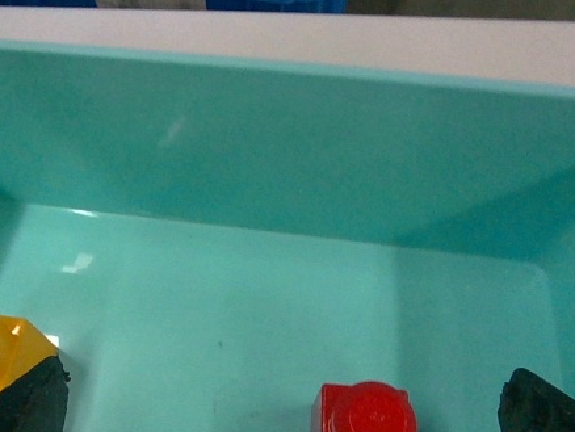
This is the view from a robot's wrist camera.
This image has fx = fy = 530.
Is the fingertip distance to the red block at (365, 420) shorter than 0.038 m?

no

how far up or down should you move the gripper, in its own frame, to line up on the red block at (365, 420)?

down by 0.053 m

